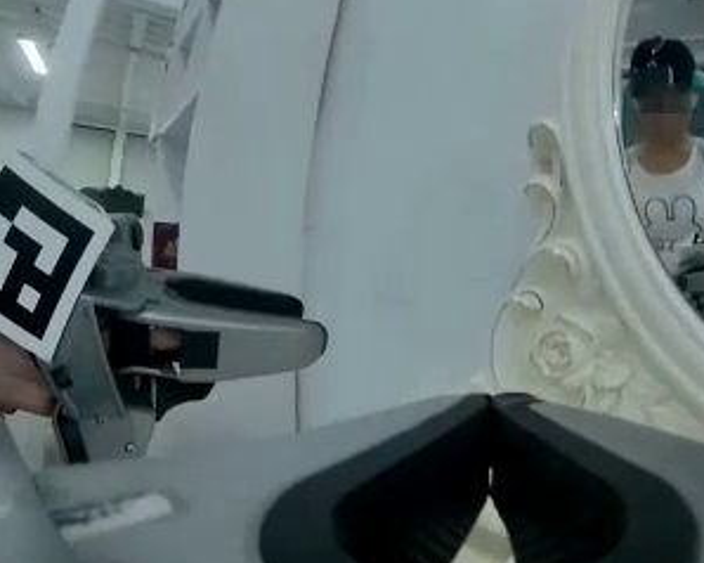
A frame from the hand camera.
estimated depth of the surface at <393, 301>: 0.569 m
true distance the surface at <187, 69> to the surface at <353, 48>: 0.479 m
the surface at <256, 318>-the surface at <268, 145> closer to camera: The surface at <256, 318>
